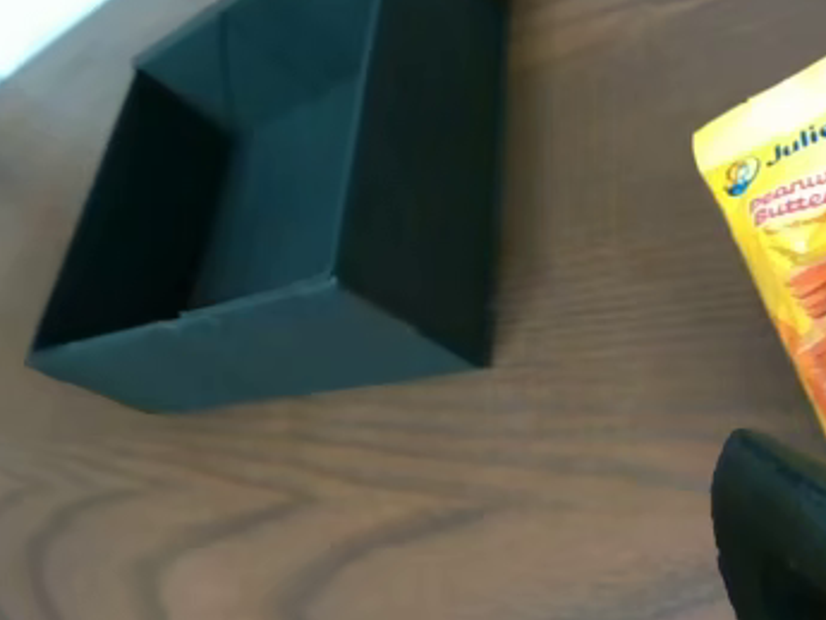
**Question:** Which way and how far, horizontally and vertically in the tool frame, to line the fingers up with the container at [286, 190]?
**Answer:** 2.2 centimeters left; 9.2 centimeters down

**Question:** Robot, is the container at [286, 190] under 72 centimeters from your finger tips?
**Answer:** yes

